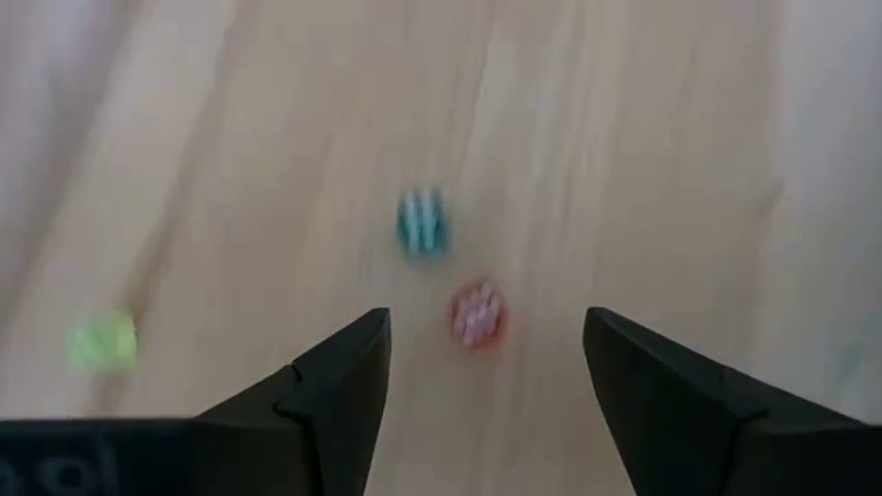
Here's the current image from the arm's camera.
the tiny red die, width
Report lengths in centimeters. Tell me briefly. -> The width across the tiny red die works out to 1.8 cm.
